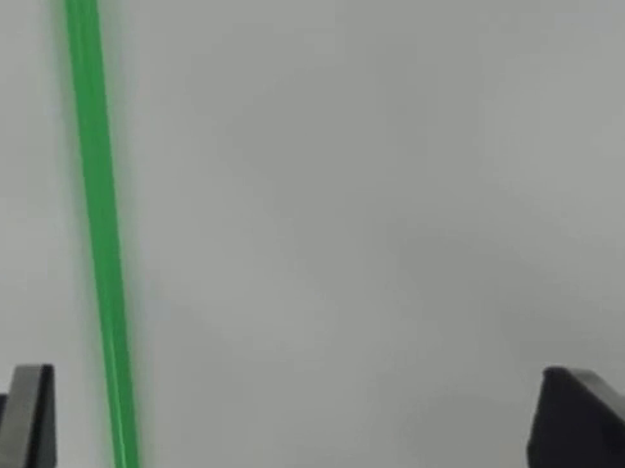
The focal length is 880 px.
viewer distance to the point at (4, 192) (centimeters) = 22
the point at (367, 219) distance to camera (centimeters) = 24
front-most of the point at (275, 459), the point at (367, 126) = point at (367, 126)
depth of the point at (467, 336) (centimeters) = 27
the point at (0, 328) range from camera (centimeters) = 24
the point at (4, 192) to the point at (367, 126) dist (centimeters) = 9
